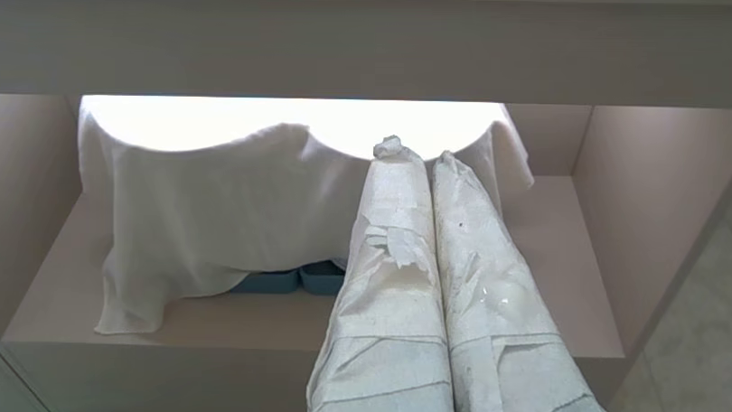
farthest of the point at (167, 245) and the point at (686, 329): point at (686, 329)
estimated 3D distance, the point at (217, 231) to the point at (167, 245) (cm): 7
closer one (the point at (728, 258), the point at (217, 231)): point at (217, 231)
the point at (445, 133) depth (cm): 67
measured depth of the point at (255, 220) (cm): 71
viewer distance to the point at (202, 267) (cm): 76
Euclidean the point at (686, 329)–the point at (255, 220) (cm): 99
